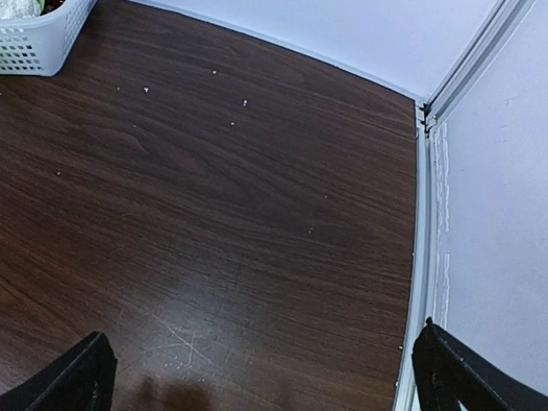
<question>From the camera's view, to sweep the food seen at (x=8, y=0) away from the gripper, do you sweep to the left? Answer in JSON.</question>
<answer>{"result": "yes"}</answer>
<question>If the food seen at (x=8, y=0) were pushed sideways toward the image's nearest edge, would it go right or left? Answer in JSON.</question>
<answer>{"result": "left"}</answer>
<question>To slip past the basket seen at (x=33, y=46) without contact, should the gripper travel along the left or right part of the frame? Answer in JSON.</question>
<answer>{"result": "right"}</answer>
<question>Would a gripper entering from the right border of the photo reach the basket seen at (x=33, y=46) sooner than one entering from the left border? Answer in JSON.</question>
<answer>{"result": "no"}</answer>
